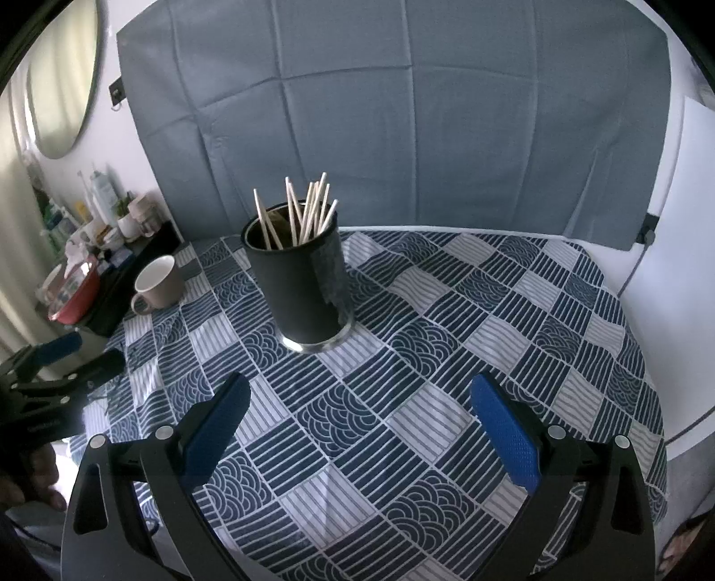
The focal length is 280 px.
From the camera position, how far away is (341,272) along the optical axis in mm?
315

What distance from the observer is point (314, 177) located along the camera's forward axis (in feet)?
1.55

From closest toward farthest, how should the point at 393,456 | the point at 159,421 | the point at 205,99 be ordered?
1. the point at 393,456
2. the point at 159,421
3. the point at 205,99

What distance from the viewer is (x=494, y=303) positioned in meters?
0.39

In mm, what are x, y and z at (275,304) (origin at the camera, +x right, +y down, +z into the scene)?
(-94, 8, 310)

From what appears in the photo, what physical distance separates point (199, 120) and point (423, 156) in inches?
17.07

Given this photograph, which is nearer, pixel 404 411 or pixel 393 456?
pixel 393 456

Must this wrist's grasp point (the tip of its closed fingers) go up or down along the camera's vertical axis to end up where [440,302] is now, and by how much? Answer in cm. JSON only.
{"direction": "up", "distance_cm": 2.9}

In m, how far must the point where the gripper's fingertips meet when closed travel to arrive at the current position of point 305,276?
0.17

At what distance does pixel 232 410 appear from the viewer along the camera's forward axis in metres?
0.09

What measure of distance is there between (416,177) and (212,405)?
18.48 inches

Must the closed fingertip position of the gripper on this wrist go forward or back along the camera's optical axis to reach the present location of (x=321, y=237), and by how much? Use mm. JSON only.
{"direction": "forward", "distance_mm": 133}

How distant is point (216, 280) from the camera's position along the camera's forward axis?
490 mm

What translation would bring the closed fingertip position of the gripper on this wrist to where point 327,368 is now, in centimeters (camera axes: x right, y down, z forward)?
(-3.9, 5.5, 21.3)

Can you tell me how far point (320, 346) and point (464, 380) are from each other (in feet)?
0.63

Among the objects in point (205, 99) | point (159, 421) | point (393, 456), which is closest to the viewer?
point (393, 456)

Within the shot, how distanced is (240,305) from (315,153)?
296 millimetres

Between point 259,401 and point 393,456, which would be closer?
point 393,456

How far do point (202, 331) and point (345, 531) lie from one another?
1.187ft

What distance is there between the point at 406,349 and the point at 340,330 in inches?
3.56

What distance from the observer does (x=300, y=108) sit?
37.3cm

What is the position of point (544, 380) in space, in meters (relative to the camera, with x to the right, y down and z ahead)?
(0.246, 0.108, 0.288)

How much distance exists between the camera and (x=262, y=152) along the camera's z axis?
44.0 centimetres

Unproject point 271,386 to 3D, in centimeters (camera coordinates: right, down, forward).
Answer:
(-11.1, 11.4, 32.9)

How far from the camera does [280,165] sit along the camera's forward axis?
458 mm

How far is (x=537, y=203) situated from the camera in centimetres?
43.3

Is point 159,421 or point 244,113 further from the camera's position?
point 244,113
